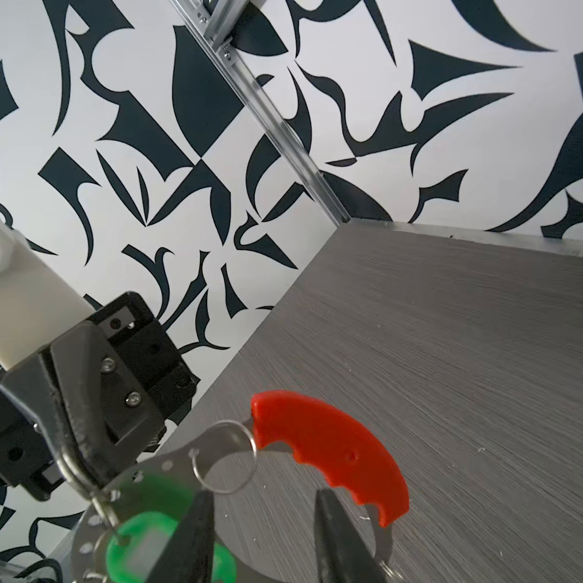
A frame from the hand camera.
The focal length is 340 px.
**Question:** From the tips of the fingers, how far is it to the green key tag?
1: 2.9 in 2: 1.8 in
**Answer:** 2

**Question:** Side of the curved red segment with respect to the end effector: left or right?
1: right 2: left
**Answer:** 1

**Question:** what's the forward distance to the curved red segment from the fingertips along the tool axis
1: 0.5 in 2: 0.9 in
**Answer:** 2

